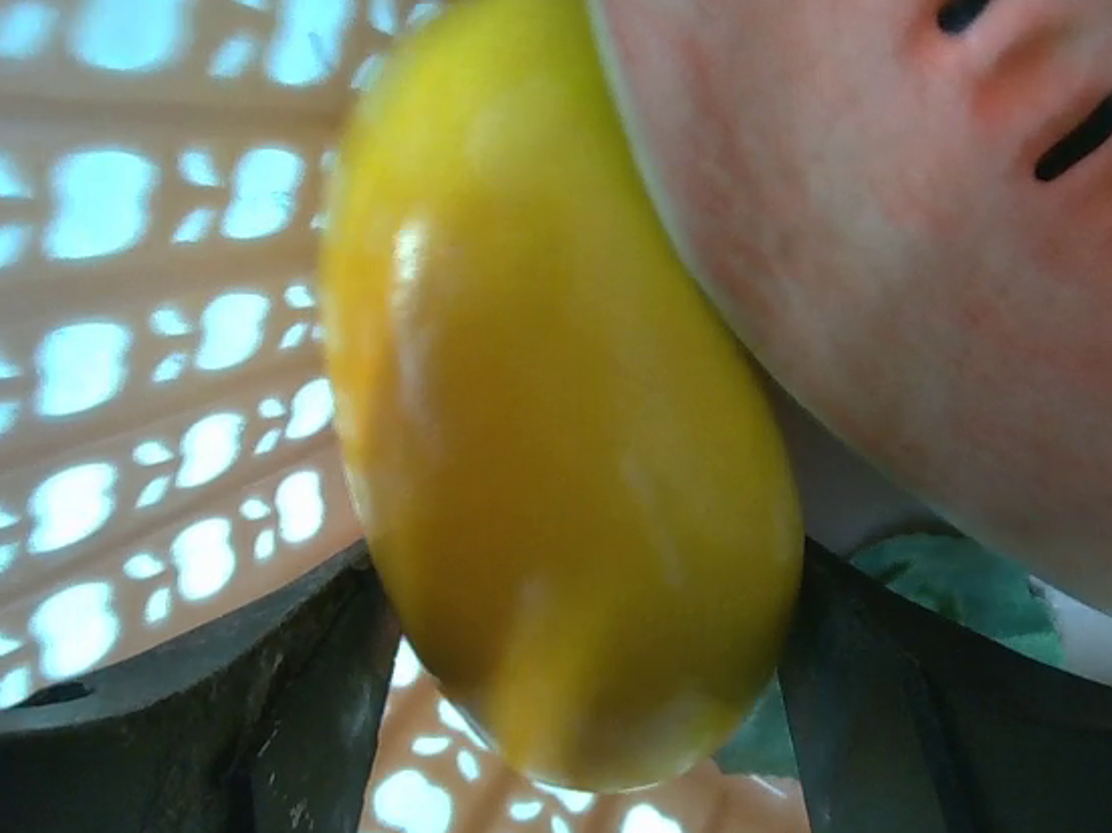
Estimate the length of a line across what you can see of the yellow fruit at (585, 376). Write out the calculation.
Physical span ≈ 5.5 cm
Endpoints: (350, 477), (719, 319)
Apparent span = √((719 - 350)² + (477 - 319)²) = 401 px
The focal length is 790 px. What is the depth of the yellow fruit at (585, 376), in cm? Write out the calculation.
Distance from the camera = focal length · physical span / apparent span = 790 · 5.5 / 401 = 10.8 cm
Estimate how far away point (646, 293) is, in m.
0.094
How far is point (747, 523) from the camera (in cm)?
10.4
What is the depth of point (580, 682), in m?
0.110
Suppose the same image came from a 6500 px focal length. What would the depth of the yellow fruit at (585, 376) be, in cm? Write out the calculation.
Distance from the camera = focal length · physical span / apparent span = 6500 · 5.5 / 401 = 89.2 cm
